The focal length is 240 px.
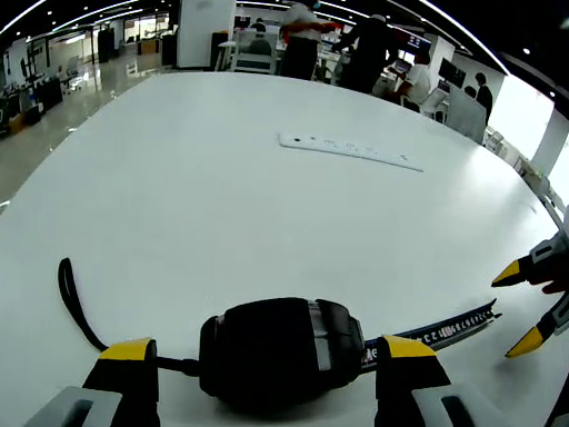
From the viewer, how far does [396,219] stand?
0.287 metres

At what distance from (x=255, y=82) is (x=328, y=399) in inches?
29.82

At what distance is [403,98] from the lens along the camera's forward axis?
7.749 feet

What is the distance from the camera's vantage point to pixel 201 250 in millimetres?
202

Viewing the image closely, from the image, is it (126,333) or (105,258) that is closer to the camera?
(126,333)

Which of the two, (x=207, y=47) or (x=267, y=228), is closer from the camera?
(x=267, y=228)

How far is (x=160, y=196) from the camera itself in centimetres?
24.1

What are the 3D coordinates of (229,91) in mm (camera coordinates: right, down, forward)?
(-141, -319, 547)

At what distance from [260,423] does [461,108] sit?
5.975ft

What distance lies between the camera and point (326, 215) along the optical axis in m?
0.267

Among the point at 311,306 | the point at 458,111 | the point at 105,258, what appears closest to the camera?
the point at 311,306

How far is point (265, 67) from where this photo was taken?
2460 mm

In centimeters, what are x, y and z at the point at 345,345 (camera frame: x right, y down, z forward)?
(2.5, 5.4, 8.4)

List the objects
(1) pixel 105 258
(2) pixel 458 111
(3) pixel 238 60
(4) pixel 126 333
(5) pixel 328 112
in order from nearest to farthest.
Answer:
(4) pixel 126 333, (1) pixel 105 258, (5) pixel 328 112, (2) pixel 458 111, (3) pixel 238 60

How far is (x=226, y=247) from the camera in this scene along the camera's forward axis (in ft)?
0.690

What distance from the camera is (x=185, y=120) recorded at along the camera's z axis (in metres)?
0.390

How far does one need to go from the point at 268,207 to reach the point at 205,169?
103 mm

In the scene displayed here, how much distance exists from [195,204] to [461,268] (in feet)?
1.135

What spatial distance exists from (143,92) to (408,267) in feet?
2.320

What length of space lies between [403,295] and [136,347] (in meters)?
0.226

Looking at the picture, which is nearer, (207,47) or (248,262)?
(248,262)

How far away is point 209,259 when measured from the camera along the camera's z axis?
197 mm

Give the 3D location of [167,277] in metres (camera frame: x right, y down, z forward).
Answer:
(-0.099, 0.053, 0.176)
